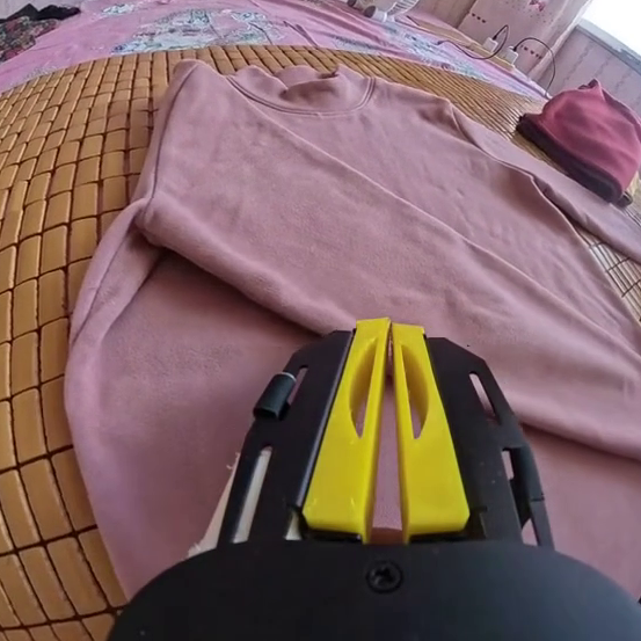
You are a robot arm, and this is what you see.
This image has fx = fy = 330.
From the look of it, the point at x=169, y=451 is 6 in from the camera.
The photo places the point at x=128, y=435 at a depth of 6 in.
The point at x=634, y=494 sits 6 in from the camera.
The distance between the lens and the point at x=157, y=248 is 8 in.
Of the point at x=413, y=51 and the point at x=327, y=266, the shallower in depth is the point at x=327, y=266.
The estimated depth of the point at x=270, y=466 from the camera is 3 in.
